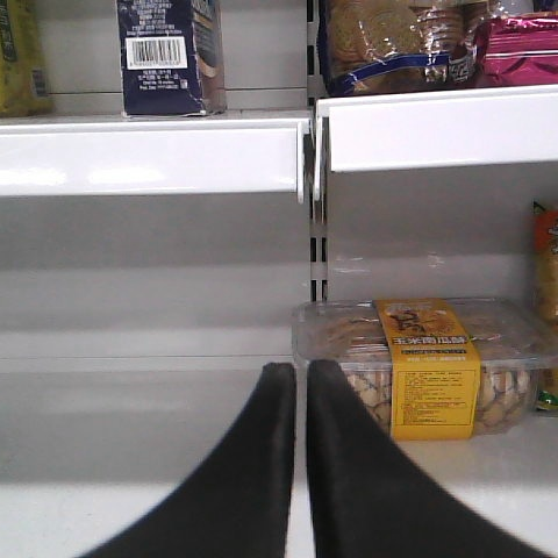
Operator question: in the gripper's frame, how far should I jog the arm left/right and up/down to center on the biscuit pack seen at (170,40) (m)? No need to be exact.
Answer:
Shift 0.06m left and 0.07m up.
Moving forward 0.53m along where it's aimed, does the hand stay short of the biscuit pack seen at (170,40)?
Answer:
No.
